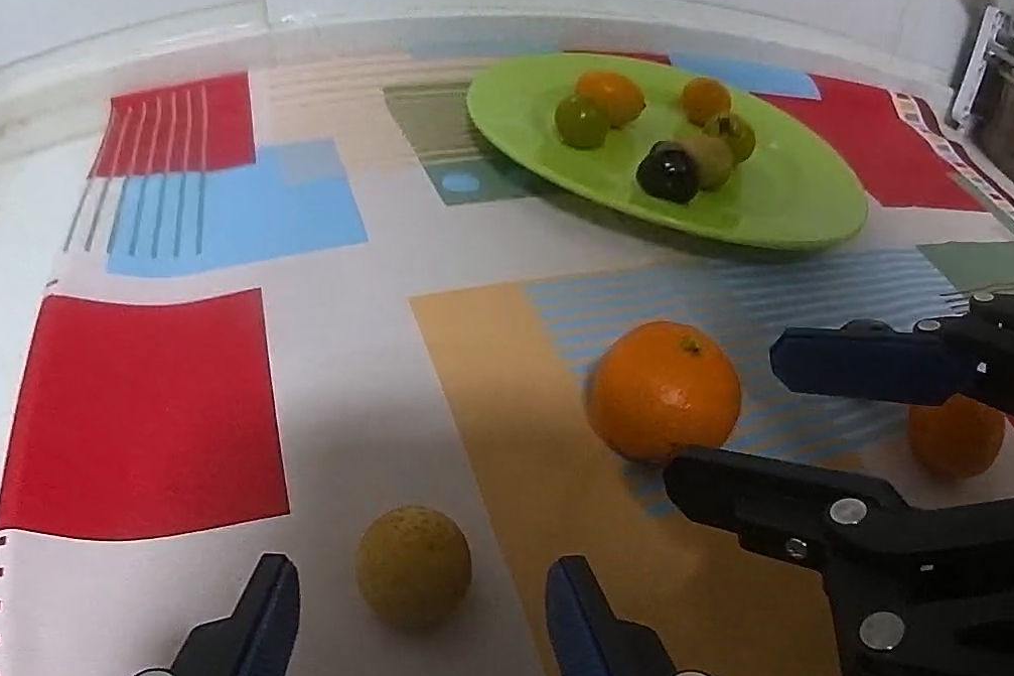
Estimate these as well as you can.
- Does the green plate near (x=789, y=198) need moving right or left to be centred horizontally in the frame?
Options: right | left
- left
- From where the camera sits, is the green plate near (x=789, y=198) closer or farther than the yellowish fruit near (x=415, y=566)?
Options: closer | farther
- farther
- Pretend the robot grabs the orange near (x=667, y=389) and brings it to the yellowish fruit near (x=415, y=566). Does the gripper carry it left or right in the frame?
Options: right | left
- left
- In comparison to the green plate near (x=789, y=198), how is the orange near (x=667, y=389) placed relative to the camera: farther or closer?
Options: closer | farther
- closer
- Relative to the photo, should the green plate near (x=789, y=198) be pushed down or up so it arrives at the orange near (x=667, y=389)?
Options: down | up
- down
